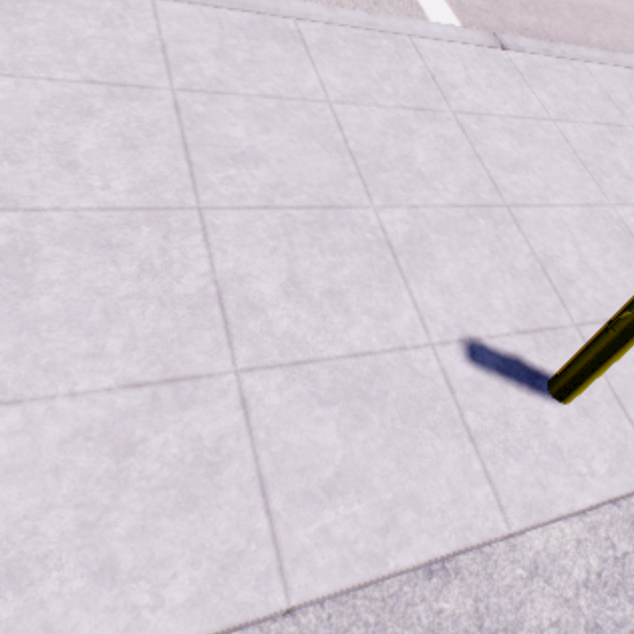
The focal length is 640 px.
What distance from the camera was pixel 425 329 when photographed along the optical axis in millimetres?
4353

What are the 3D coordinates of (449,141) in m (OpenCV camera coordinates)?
(1.24, -1.63, 5.68)

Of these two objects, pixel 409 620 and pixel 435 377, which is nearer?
pixel 409 620

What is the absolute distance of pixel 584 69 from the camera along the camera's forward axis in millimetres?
7402

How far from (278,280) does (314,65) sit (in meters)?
2.58

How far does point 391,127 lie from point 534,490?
3.28m

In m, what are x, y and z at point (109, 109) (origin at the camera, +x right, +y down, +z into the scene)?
(-1.44, -1.51, 4.75)

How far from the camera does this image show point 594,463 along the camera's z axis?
13.4ft

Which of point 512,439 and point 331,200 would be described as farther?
point 331,200

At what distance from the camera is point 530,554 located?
3.79 m

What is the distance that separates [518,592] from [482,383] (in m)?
1.23

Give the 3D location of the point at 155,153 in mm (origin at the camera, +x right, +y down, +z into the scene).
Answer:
(-1086, -1161, 4620)

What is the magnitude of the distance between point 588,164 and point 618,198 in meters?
0.49

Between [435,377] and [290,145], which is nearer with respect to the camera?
[435,377]

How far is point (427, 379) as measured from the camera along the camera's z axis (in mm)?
4125

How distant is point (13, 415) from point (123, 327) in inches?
26.9

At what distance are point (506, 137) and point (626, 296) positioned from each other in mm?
1977

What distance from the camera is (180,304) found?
398 centimetres

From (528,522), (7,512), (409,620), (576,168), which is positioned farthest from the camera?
(576,168)

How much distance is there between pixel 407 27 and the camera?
665 cm

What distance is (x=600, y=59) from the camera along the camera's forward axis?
7663mm

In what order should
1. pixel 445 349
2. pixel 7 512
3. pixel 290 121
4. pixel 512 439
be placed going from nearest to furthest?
pixel 7 512, pixel 512 439, pixel 445 349, pixel 290 121

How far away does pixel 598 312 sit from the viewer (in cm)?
490
